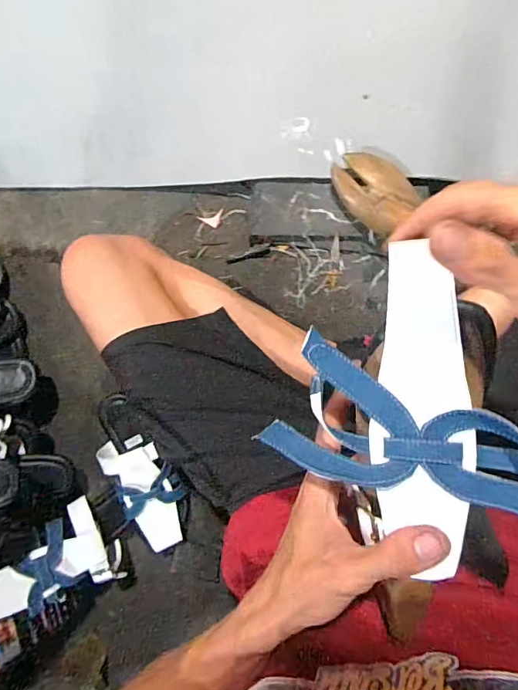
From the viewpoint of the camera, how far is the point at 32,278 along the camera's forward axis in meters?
0.684

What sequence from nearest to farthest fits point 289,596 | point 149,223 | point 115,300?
point 289,596 < point 115,300 < point 149,223

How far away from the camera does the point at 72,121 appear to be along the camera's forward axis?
0.664 m

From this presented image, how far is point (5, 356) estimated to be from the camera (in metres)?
0.632

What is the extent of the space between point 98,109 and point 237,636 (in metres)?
0.688

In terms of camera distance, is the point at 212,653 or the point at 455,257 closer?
the point at 455,257

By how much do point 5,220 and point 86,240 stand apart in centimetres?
24.9

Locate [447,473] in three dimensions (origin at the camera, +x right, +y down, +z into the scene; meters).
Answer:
(0.112, 0.076, 0.255)

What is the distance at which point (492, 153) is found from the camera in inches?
23.83

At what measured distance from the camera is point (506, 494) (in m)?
0.242

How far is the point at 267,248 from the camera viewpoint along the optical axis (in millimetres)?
630

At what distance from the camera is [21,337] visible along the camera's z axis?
65.6 cm

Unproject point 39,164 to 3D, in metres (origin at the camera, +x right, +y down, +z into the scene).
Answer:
(-0.329, -0.274, 0.679)

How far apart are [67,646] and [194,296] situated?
0.553 metres

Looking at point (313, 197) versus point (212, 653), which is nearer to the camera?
point (212, 653)

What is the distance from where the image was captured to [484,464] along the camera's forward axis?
251 millimetres

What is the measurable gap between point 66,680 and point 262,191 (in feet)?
2.507

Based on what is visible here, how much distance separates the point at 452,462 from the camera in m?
0.256

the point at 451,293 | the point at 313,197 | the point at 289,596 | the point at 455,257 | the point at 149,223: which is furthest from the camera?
the point at 149,223

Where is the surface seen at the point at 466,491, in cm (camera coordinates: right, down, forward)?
(12.2, 8.5, 25.0)

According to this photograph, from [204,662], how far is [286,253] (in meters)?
0.475

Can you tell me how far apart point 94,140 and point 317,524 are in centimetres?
63.5

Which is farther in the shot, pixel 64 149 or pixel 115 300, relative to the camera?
pixel 64 149
